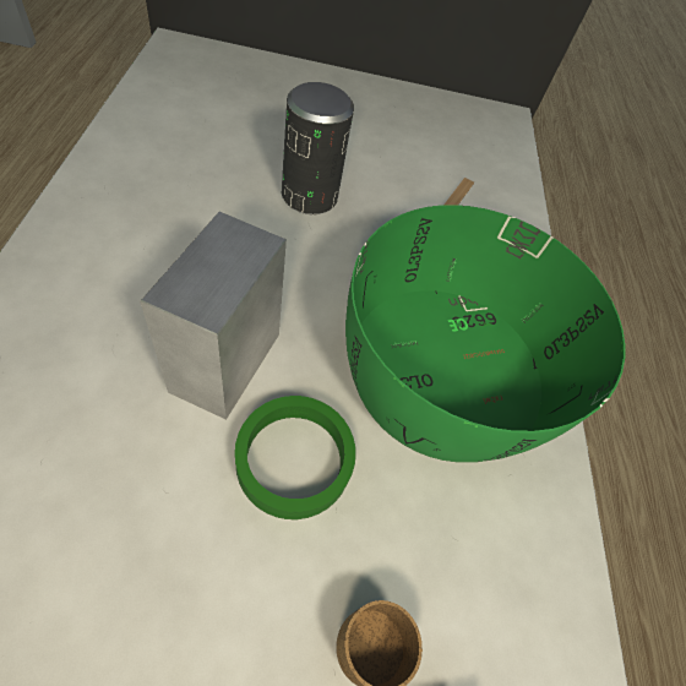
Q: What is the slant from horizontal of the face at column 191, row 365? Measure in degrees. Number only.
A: 90
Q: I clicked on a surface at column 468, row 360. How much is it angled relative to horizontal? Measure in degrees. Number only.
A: 0
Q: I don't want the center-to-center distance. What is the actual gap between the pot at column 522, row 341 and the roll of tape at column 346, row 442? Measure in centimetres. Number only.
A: 2.3
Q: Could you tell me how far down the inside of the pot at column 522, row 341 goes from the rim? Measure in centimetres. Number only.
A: 10.1
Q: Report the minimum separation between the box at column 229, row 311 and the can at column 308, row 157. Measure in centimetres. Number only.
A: 15.8
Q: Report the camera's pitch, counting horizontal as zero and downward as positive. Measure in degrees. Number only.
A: 56
